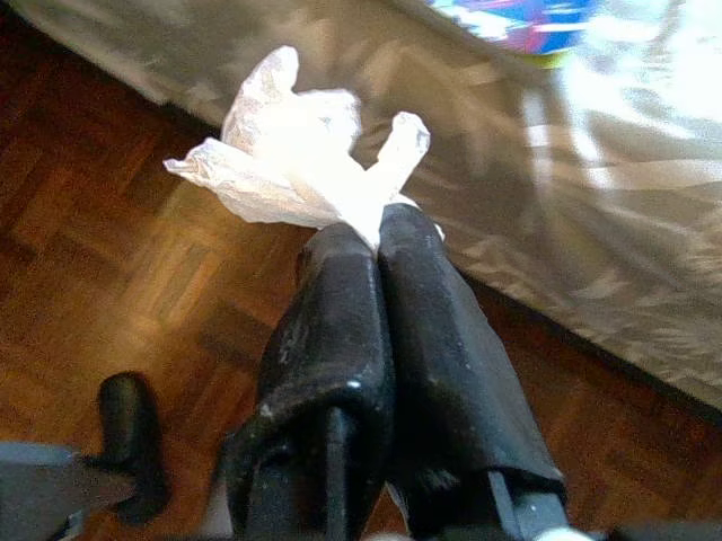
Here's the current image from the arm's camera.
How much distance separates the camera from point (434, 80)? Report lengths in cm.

26.0 centimetres

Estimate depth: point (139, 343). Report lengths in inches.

25.6 inches

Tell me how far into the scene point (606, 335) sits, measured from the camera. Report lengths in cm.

43.6 centimetres

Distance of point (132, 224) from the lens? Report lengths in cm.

65.7 centimetres

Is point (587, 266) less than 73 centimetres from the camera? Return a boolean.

True

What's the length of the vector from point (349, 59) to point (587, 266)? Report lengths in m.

0.221 metres

